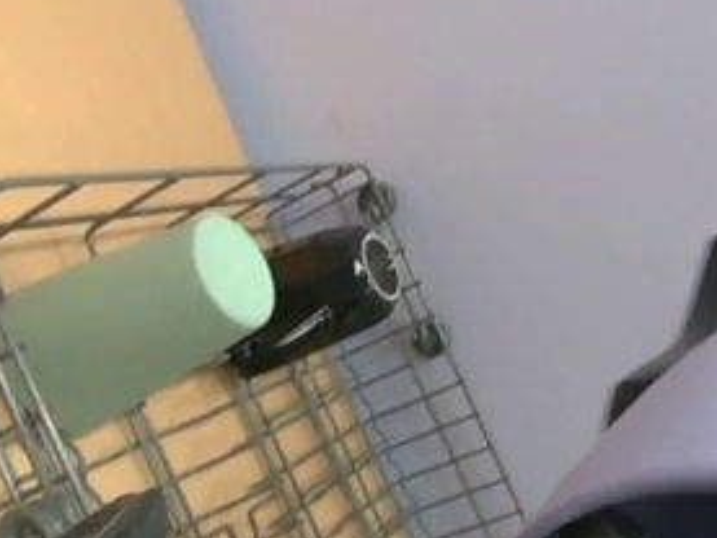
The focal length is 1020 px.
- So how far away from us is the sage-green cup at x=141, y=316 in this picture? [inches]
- 19.4 in.
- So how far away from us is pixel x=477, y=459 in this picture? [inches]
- 32.4 in.
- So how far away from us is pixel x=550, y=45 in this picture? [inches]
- 30.6 in.
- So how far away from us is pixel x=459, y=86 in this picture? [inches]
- 31.8 in.
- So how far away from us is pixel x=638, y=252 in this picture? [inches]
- 30.0 in.
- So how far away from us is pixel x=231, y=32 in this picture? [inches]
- 34.8 in.
